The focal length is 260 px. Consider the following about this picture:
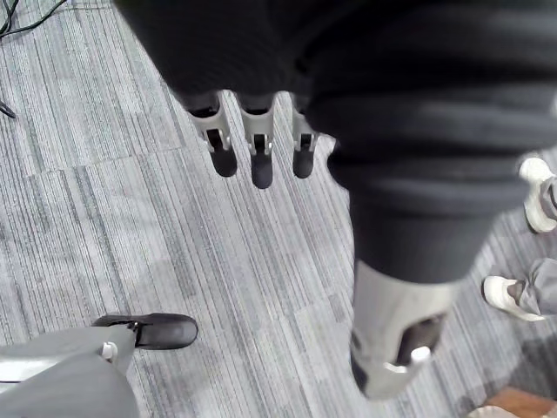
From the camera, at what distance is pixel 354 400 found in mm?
620

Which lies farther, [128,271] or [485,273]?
[485,273]

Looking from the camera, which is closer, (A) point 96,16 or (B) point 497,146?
(B) point 497,146

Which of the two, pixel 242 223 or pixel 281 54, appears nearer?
pixel 281 54

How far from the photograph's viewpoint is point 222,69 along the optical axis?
2.82 inches

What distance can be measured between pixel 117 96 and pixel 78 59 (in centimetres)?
11.0

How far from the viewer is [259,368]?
0.573 meters

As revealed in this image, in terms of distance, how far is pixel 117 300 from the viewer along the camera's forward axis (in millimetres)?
524

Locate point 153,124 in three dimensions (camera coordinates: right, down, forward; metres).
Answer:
(-0.297, -0.206, 0.597)

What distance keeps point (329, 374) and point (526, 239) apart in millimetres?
889

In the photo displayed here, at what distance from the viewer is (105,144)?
0.567 m

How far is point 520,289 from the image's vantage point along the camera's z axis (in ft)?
2.433

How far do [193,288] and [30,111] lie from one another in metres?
0.491

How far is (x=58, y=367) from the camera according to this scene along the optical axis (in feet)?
0.717

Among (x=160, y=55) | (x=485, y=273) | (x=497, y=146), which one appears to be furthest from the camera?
(x=485, y=273)

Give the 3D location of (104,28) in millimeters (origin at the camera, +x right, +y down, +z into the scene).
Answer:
(-414, -429, 602)

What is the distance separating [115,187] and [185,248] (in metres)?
0.193

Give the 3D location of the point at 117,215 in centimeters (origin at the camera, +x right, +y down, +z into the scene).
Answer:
(-34.9, -0.2, 54.9)

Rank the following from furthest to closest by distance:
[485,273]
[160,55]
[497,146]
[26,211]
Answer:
[485,273] → [26,211] → [160,55] → [497,146]

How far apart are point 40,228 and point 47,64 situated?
0.349m

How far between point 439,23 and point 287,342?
0.641 metres

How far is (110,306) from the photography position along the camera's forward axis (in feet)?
1.703

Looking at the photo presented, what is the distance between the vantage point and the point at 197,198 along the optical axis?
0.595 m
